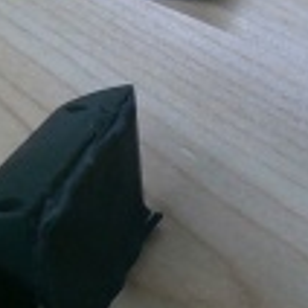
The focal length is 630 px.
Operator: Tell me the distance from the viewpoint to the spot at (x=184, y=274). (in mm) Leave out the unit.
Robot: 103
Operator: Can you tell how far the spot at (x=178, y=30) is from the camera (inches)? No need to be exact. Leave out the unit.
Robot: 5
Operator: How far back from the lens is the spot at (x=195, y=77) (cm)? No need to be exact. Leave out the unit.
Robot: 12
